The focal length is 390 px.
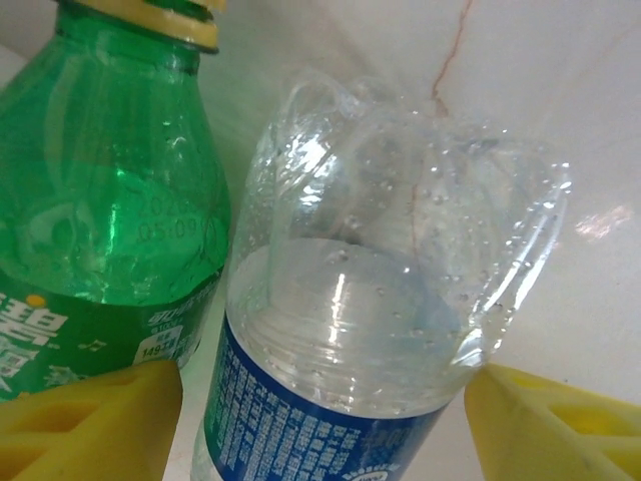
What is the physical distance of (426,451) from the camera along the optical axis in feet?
0.467

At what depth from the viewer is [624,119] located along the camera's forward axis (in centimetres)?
9.1

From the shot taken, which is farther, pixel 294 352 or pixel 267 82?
pixel 267 82

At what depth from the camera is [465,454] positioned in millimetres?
139

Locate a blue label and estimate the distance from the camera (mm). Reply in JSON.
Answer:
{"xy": [300, 426], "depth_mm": 68}

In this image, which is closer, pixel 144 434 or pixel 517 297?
pixel 144 434

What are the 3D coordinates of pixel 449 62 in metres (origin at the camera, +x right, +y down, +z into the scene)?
(0.031, -0.043, 0.094)

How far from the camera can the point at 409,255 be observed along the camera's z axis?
3.87 inches

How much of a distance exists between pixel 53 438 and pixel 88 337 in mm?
19

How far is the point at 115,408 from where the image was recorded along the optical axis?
0.068 m

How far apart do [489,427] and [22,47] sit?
15.9 cm

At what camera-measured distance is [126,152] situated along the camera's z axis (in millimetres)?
72

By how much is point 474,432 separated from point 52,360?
9.1 centimetres

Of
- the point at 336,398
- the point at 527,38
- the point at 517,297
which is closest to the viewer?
the point at 336,398

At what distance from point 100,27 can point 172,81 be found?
0.55 inches

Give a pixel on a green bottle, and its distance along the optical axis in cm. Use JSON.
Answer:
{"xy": [110, 220], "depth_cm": 7.1}

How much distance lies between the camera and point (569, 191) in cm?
10.0

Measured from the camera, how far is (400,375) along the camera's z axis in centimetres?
6.8

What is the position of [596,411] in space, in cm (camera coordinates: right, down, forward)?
(5.0, 3.1, 7.0)
